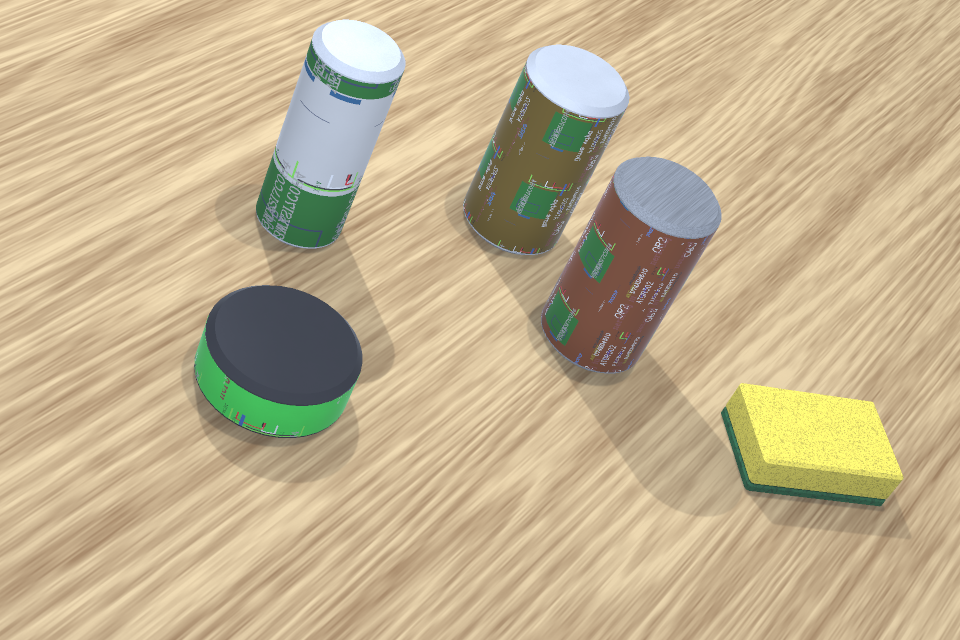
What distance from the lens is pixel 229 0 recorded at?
109.7 centimetres

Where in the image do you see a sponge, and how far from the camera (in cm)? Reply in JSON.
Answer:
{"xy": [810, 445], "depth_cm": 93.7}

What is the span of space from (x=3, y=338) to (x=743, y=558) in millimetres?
417

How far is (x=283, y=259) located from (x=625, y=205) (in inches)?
8.01

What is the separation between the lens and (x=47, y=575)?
733 millimetres

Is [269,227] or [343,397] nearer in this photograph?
[343,397]

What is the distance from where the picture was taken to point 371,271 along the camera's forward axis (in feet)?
3.131

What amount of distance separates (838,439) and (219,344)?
0.373 meters

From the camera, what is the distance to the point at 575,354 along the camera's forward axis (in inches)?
37.36

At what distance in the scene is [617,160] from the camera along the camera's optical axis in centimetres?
112.4

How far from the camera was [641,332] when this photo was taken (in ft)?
3.075

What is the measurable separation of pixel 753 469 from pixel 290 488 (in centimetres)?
27.7

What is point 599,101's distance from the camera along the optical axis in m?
0.940

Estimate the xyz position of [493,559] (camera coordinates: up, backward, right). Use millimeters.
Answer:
(-124, -832, 7)

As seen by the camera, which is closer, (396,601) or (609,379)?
(396,601)

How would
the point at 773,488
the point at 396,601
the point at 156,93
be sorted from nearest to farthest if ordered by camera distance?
the point at 396,601, the point at 773,488, the point at 156,93

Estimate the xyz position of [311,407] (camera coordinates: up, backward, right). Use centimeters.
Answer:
(-4.5, -82.2, -8.6)

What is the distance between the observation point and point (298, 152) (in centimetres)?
89.9
